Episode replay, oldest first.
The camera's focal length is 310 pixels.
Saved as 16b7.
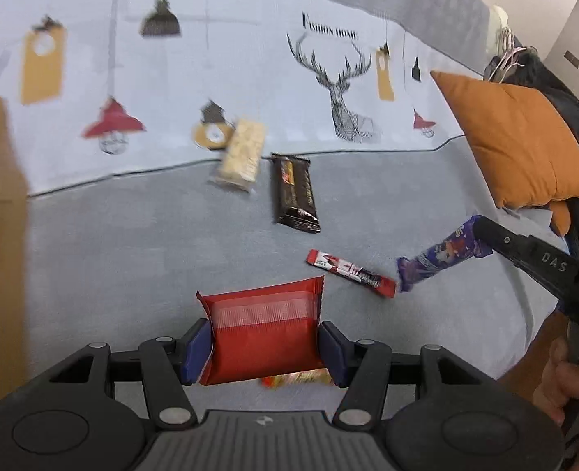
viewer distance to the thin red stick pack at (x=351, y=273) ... 0.33 m
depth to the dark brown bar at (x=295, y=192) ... 0.37 m
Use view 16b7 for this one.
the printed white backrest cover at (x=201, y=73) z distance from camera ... 0.37 m
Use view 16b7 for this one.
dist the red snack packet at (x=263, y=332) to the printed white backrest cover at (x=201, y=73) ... 0.38 m
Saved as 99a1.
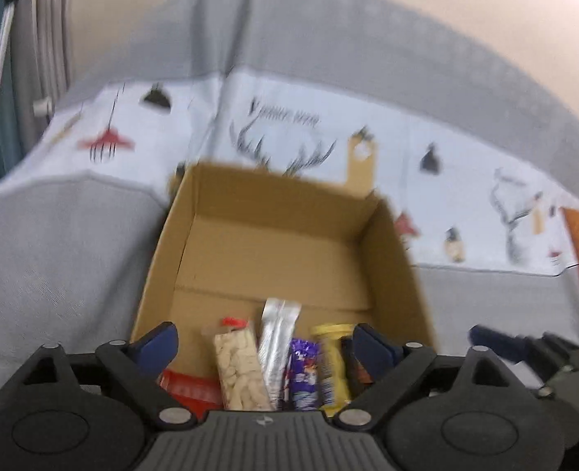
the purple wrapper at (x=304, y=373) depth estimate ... 0.29 m
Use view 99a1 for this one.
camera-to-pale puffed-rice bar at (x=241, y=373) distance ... 0.26 m
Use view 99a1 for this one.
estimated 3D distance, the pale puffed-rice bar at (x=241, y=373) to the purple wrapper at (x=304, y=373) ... 0.07 m
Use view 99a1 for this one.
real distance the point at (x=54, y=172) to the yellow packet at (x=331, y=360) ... 0.38 m
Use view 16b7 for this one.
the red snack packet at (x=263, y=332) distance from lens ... 0.13 m
